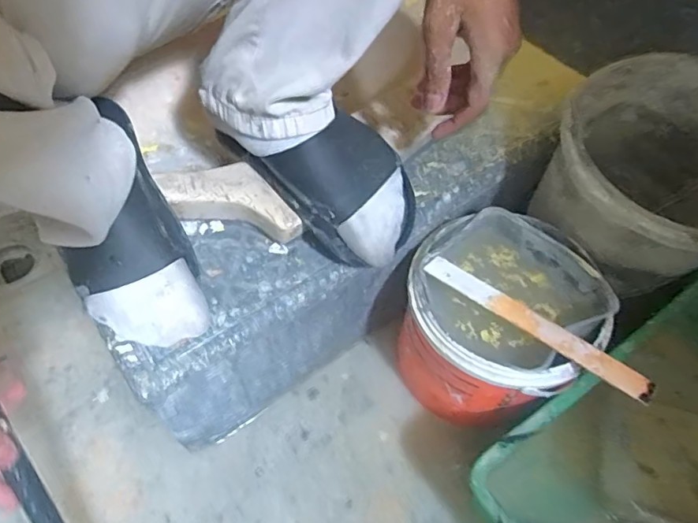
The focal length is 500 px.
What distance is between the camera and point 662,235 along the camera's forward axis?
17.52 inches

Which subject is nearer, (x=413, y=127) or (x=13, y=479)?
(x=13, y=479)

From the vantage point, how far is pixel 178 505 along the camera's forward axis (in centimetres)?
54.6

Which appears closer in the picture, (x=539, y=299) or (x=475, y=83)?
(x=475, y=83)

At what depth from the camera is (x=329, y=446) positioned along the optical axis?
0.593 meters

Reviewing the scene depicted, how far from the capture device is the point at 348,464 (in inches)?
22.96

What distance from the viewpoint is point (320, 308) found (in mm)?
504

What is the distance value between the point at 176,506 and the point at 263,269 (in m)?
0.293

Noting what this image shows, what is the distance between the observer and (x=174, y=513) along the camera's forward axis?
0.541m

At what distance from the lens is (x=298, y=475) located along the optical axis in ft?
1.876

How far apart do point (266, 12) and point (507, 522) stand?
1.520 feet

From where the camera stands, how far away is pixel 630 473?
1.892 feet

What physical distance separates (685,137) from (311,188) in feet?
1.447

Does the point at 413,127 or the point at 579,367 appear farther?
the point at 413,127

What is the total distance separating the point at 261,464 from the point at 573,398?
13.65 inches

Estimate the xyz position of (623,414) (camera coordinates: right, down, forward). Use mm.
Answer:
(325, 183, 629)

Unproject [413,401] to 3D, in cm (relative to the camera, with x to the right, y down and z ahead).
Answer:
(7.8, 17.2, 62.7)

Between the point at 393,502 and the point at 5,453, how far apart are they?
1.303 feet

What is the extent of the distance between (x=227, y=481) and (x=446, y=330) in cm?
30.8

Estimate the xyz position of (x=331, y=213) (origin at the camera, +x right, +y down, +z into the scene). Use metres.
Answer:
(-0.015, -0.041, 0.426)

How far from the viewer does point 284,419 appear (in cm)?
60.5

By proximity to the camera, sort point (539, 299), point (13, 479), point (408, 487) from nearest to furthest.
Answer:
point (13, 479) < point (539, 299) < point (408, 487)

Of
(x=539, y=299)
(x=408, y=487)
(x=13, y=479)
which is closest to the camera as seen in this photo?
(x=13, y=479)
